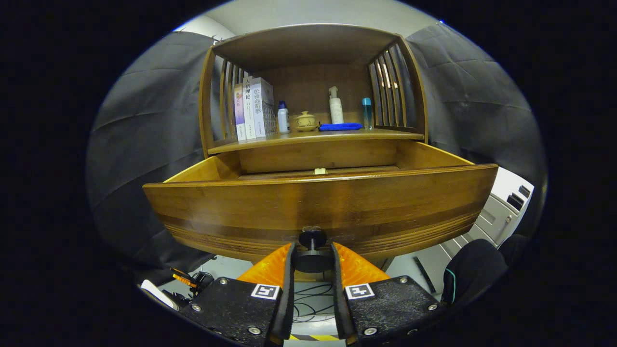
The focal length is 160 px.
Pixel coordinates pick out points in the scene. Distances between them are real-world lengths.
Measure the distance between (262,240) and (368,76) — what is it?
0.76m

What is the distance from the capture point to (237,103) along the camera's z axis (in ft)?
1.41

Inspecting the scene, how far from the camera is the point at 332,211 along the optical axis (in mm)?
143

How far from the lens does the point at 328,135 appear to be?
31.4 centimetres

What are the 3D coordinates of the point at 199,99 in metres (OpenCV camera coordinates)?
(-0.278, -0.229, 0.261)

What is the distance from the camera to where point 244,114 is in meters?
0.46

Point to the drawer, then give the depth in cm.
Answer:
(318, 207), 14.2 cm

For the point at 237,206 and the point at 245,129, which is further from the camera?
the point at 245,129

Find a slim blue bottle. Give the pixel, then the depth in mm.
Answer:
(367, 113), 522 mm

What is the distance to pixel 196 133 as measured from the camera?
2.448 ft

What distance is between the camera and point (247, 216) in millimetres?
150

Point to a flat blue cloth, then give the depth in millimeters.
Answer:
(340, 126), 474 millimeters

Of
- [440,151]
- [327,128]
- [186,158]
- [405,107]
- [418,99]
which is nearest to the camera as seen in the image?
[440,151]

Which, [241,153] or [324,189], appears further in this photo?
[241,153]

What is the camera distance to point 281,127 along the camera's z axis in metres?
0.52

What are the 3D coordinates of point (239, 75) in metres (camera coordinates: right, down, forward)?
(-0.274, -0.453, 0.418)

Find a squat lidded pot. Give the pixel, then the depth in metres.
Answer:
(305, 121), 0.510 metres

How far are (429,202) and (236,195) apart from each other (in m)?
0.20

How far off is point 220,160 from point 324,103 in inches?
19.13

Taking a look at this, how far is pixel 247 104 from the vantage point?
17.41 inches

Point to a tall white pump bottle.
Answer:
[335, 106]

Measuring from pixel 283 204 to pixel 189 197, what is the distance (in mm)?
121

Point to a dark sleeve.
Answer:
(475, 270)
